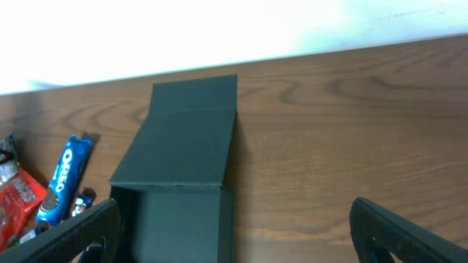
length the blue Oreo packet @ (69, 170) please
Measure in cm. A ruler laid along the blue Oreo packet @ (69, 170) would read about 17.7 cm.
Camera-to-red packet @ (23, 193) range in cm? The red packet @ (23, 193) lies at roughly 51.5 cm from the camera.
